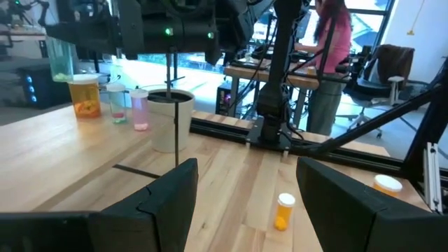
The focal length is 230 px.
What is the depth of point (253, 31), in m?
0.38
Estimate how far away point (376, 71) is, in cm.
318.7
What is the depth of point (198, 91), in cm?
387.5
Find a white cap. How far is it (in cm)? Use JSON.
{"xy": [385, 181], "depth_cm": 43.2}
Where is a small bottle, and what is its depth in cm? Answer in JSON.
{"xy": [287, 199], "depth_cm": 36.8}
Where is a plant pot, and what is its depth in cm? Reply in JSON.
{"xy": [162, 108], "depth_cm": 51.0}
